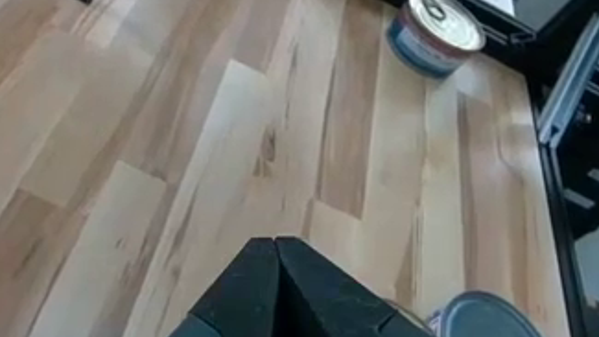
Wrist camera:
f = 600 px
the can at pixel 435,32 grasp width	7.8 centimeters
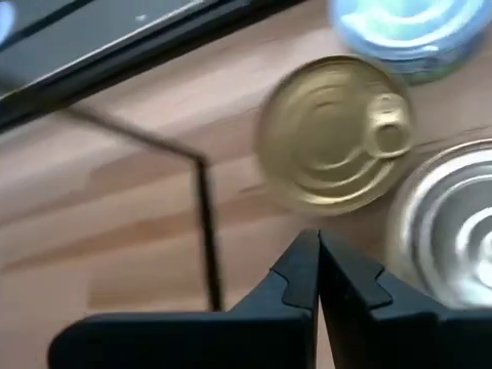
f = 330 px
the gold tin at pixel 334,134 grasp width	8.3 centimeters
